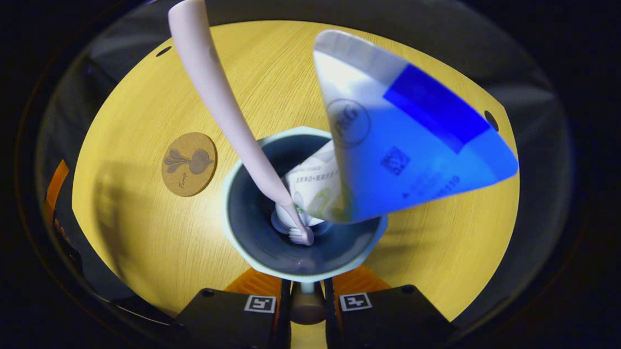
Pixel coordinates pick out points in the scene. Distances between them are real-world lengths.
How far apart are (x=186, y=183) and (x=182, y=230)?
0.061m

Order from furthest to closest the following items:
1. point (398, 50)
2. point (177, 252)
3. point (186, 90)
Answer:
point (398, 50), point (186, 90), point (177, 252)

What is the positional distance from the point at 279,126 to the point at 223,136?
64 millimetres

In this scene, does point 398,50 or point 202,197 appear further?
point 398,50

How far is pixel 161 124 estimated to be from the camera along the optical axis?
176 millimetres

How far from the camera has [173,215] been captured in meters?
0.155

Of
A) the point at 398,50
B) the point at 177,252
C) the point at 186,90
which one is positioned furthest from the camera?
the point at 398,50

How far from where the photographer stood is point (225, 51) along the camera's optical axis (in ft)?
0.686

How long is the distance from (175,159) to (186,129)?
0.045 metres

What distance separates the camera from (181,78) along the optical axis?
0.639 ft

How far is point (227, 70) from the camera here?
0.198 meters

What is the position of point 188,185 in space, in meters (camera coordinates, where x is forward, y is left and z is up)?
(0.160, 0.132, -0.014)

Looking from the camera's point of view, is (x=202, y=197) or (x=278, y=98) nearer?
(x=202, y=197)

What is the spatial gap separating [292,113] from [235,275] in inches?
8.19

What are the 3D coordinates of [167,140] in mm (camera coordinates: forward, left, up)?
(172, 186, 49)

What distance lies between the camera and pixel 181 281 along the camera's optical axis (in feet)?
0.448

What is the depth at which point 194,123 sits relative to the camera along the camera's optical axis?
178 millimetres

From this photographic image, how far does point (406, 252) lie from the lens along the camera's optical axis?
0.157m

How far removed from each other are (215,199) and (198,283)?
0.405ft

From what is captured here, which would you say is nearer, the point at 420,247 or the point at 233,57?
the point at 420,247

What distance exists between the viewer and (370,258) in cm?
15.6

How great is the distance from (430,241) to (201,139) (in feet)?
0.970

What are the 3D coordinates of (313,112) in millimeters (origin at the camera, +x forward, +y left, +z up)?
(186, -3, 77)
